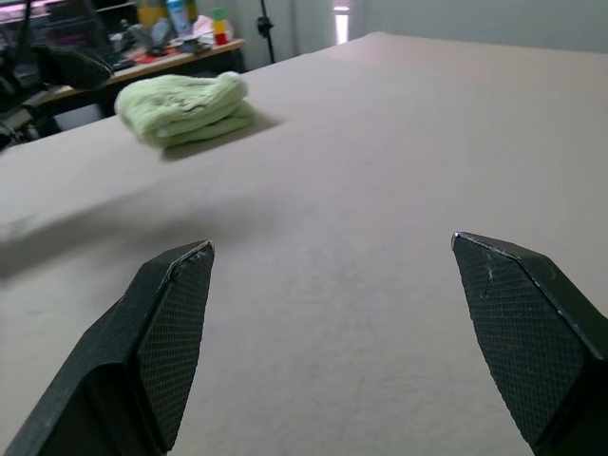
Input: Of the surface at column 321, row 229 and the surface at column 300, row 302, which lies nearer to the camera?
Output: surface at column 300, row 302
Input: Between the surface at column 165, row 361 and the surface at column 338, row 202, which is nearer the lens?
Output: surface at column 165, row 361
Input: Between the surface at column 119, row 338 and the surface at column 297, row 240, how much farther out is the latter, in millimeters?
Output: 212
